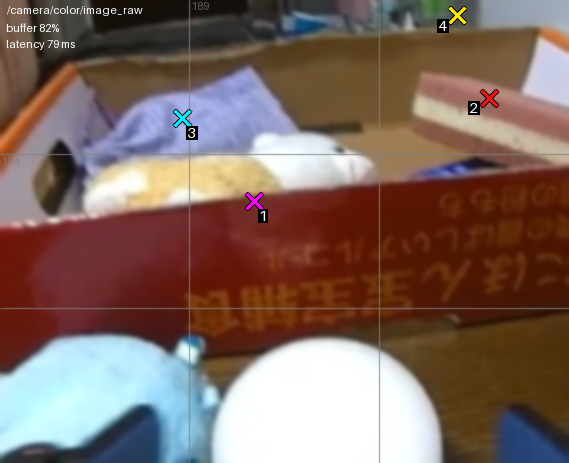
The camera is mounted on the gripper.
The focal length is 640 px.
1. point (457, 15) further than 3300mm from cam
No.
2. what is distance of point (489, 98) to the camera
~299mm.
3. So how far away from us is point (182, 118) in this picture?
~369mm.
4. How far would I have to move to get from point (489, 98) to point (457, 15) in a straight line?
~1812mm.
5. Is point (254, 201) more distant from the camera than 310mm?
No.
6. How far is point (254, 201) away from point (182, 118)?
~175mm.
